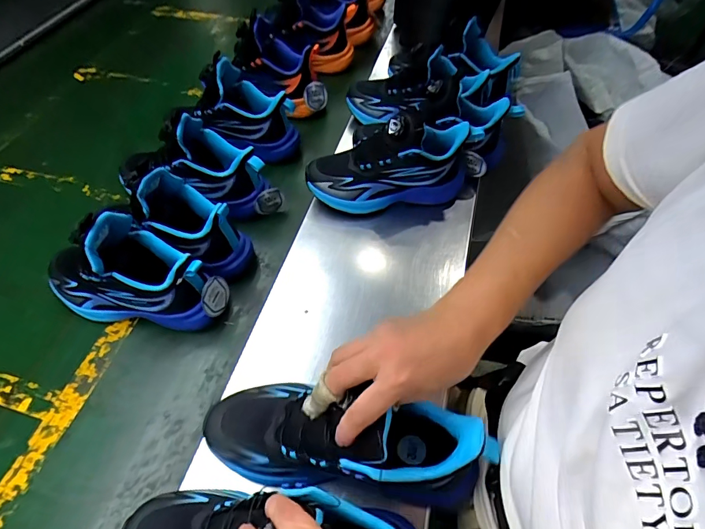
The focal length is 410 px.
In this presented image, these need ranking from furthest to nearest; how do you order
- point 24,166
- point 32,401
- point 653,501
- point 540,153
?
point 540,153, point 24,166, point 32,401, point 653,501

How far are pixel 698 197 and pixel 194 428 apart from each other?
47.6 cm

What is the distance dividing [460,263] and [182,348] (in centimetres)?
37.7

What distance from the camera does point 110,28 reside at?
3.244 feet

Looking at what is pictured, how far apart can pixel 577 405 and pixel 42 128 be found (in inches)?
34.01

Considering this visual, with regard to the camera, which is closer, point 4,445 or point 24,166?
point 4,445

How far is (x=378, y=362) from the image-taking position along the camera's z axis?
29.8 cm

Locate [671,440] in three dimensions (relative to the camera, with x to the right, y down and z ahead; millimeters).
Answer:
(148, 81, 189)

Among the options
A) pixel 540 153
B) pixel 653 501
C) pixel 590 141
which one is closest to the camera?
pixel 653 501

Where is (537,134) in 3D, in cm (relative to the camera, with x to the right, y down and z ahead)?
(44.7, -31.4, 98.8)

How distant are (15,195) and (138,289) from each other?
1.305ft

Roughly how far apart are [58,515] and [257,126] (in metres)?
0.536

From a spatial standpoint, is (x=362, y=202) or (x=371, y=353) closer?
(x=371, y=353)

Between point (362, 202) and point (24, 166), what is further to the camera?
point (24, 166)

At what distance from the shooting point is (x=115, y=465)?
42.9 centimetres

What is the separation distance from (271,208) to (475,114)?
12.84 inches

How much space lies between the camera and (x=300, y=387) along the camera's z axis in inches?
16.09

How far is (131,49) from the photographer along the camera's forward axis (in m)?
1.019

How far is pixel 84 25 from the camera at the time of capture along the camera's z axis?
974 millimetres

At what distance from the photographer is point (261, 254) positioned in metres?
0.586

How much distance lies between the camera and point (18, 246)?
60.4 centimetres

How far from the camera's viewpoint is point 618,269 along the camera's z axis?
24.9 cm

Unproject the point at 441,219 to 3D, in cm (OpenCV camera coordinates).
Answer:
(12.8, -6.5, 59.0)
